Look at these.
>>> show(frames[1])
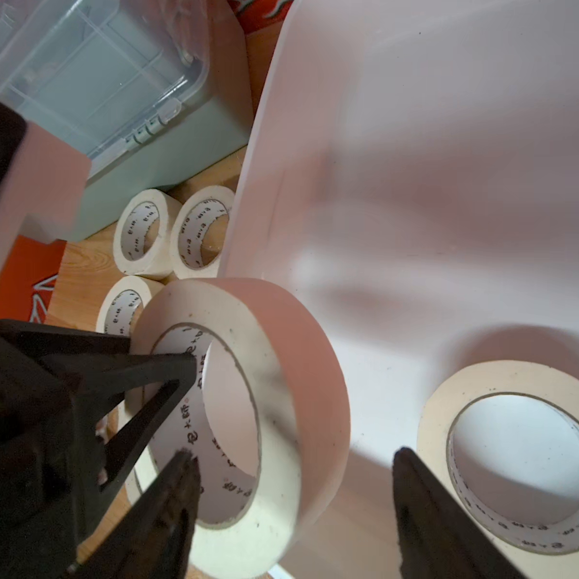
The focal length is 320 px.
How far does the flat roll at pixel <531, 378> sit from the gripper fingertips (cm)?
17.9cm
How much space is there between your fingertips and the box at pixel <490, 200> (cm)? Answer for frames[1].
26.3cm
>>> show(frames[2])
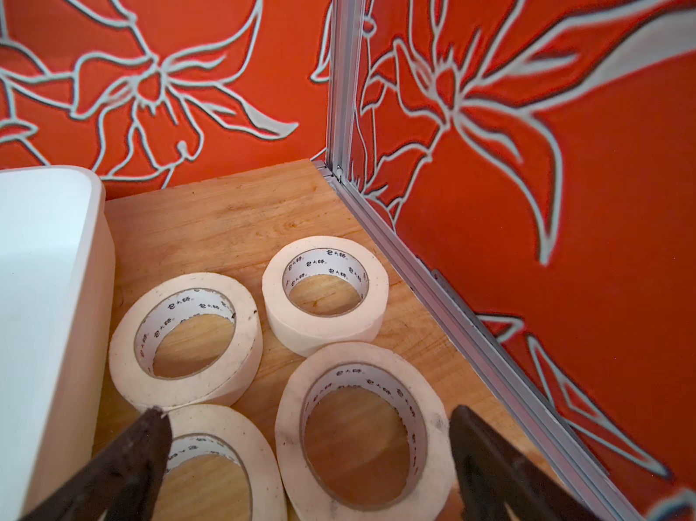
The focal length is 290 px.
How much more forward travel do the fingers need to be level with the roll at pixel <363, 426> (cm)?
8.4cm
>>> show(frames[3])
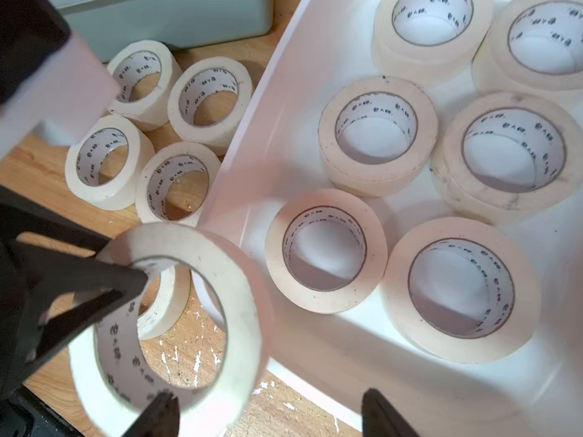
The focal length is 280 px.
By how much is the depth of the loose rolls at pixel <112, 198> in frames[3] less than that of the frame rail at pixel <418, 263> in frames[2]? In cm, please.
7.9cm
